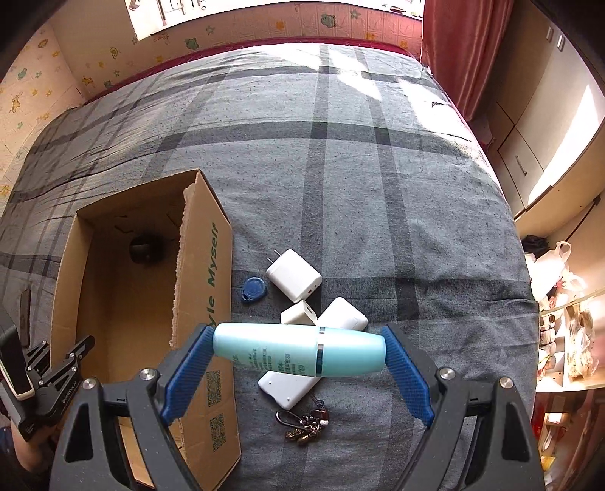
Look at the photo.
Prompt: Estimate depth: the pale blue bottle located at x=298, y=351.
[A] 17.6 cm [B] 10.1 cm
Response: B

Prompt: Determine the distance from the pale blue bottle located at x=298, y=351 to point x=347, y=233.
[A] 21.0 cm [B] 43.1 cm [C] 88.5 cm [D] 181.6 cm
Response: A

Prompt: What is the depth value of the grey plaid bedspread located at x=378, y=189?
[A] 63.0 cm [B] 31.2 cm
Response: B

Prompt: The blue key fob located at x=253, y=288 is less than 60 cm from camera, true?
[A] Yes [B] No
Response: A

